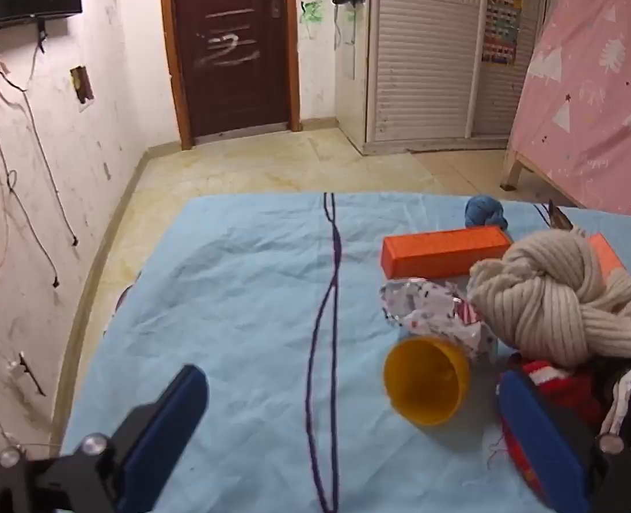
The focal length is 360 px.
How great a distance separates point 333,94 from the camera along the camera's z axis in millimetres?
2467

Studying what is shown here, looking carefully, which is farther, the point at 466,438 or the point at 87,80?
the point at 87,80

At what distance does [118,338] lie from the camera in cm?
19.6

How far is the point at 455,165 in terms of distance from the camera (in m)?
2.045

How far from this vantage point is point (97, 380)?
17.3 cm

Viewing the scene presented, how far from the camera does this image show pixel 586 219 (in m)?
0.284

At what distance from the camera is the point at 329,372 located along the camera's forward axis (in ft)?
0.587

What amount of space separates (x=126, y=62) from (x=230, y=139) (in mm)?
1002

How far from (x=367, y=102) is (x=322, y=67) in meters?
0.636

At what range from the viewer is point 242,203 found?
1.028ft

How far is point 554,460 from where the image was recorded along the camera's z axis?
61 millimetres

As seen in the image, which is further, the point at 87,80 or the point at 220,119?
the point at 220,119

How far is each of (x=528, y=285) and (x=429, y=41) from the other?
2123 mm

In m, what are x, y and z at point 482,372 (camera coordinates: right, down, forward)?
(0.089, 0.062, 0.169)

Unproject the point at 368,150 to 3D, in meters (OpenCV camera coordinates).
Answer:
(0.324, -0.669, 2.145)

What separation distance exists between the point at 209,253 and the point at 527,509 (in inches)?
9.96

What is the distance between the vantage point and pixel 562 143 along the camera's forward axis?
1321mm

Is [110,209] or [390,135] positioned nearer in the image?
[110,209]

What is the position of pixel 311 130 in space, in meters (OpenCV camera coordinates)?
(-0.046, -0.940, 2.546)

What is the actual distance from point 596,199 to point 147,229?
2130 mm

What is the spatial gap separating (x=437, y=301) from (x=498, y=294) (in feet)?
0.103

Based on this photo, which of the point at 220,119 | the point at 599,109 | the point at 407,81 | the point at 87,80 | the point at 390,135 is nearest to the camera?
the point at 599,109

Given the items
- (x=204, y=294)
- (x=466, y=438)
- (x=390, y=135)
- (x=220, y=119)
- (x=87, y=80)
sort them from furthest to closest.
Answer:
(x=220, y=119)
(x=390, y=135)
(x=87, y=80)
(x=204, y=294)
(x=466, y=438)
